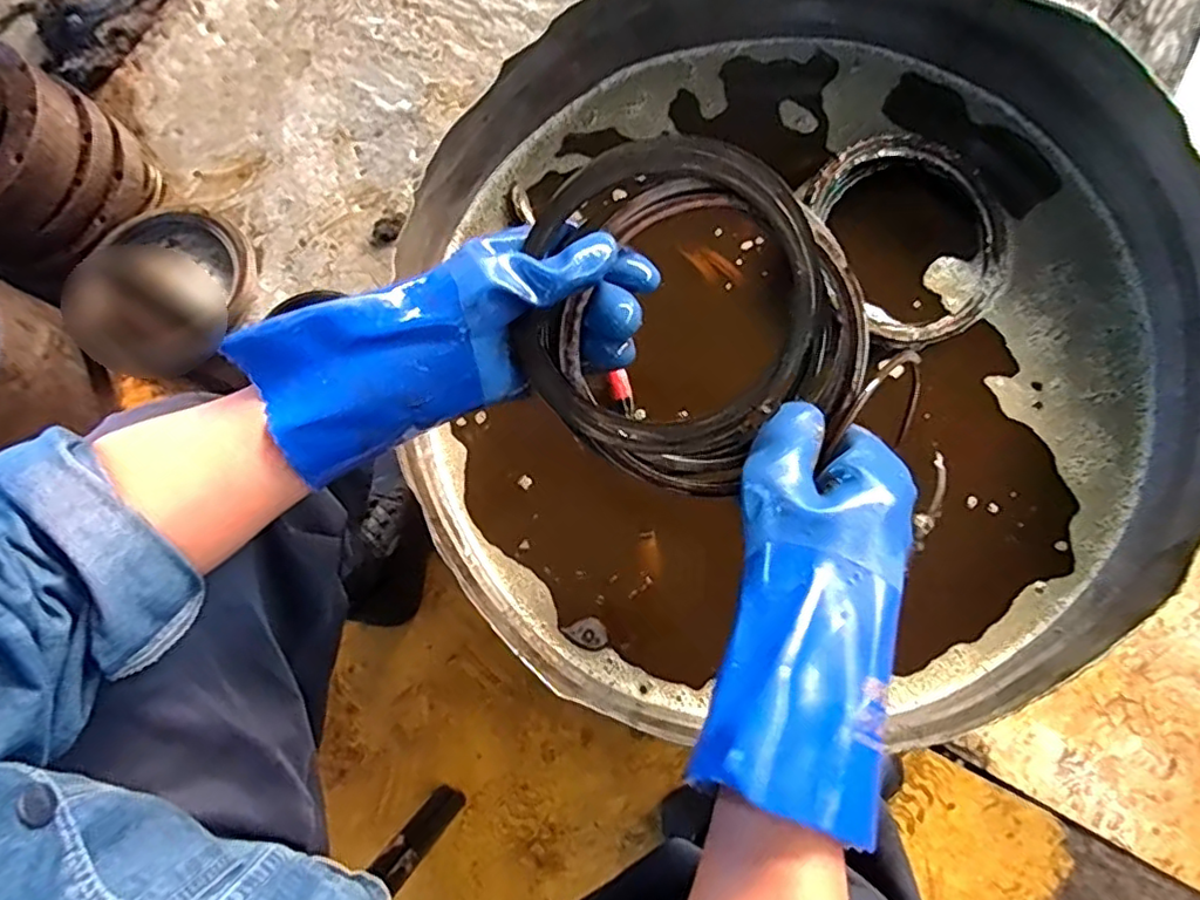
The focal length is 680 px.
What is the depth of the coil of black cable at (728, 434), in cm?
37.2
